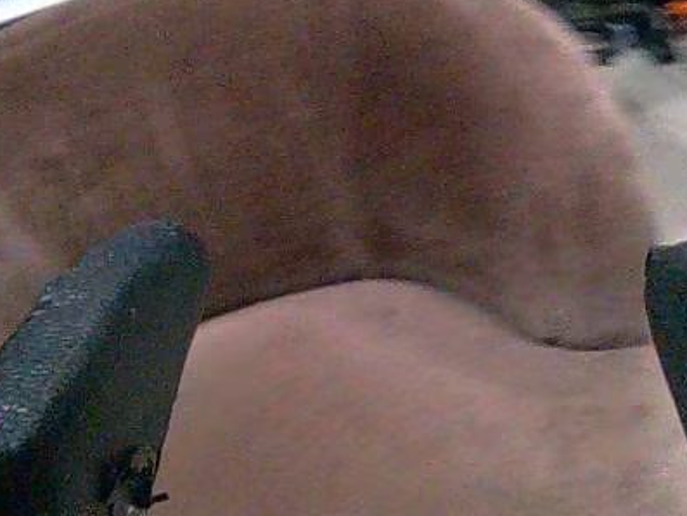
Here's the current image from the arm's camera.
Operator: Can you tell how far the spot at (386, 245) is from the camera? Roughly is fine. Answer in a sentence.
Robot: The spot at (386, 245) lies at roughly 75 cm from the camera.
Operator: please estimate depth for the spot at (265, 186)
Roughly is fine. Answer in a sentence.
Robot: Relative to the camera, the spot at (265, 186) sits at a depth of 74 cm.
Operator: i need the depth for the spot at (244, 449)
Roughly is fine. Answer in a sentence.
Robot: Seen from the camera, the spot at (244, 449) lies at a depth of 63 cm.
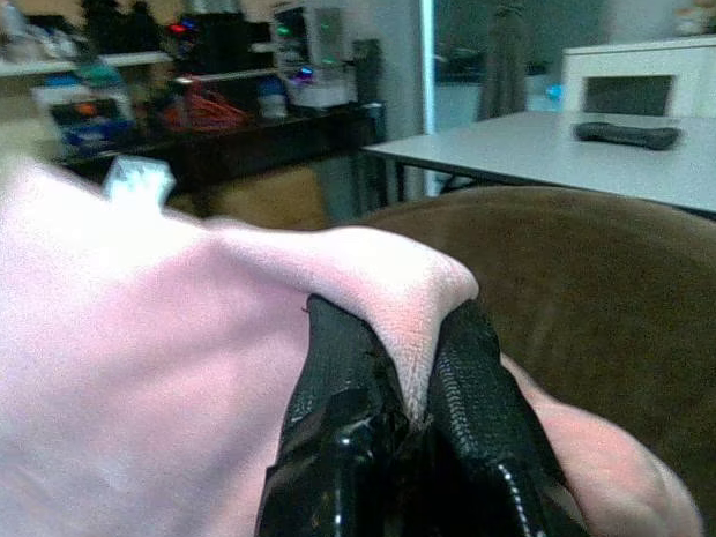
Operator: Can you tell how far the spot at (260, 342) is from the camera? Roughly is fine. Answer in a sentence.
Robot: The spot at (260, 342) lies at roughly 10 cm from the camera.
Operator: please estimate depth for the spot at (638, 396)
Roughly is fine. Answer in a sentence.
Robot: Relative to the camera, the spot at (638, 396) sits at a depth of 51 cm.
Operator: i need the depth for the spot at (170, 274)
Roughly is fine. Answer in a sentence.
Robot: Seen from the camera, the spot at (170, 274) lies at a depth of 11 cm.
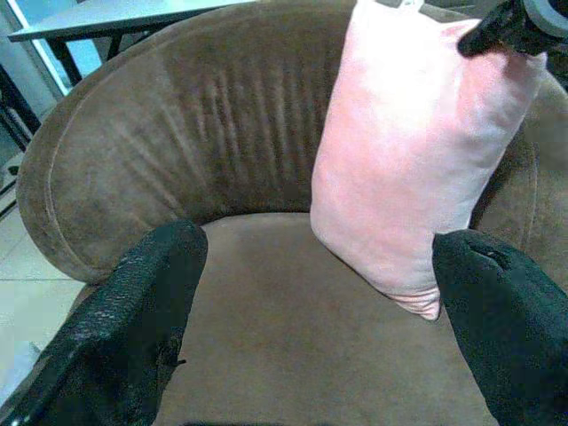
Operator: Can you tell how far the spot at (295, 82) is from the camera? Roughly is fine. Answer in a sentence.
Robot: The spot at (295, 82) lies at roughly 62 cm from the camera.
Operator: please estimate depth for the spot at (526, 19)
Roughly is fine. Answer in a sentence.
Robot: Relative to the camera, the spot at (526, 19) sits at a depth of 29 cm.
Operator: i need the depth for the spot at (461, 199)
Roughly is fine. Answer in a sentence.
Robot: Seen from the camera, the spot at (461, 199) lies at a depth of 43 cm.
